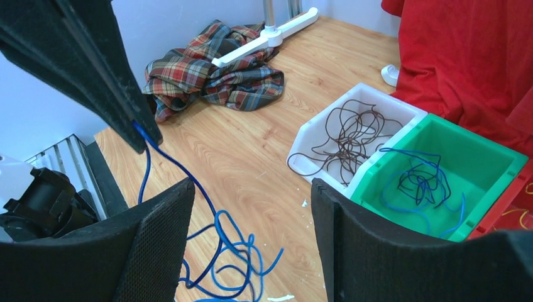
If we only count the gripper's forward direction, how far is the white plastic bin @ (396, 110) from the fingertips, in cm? 23.5
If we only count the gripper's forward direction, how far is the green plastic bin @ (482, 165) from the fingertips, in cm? 13.3
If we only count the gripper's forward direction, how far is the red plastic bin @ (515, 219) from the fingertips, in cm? 6.0
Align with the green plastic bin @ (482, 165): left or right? right
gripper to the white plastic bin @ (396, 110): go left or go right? right
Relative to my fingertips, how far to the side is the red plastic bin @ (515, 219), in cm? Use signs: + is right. +30.0
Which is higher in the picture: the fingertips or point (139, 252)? the fingertips
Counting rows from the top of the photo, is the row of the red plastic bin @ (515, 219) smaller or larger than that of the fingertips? larger
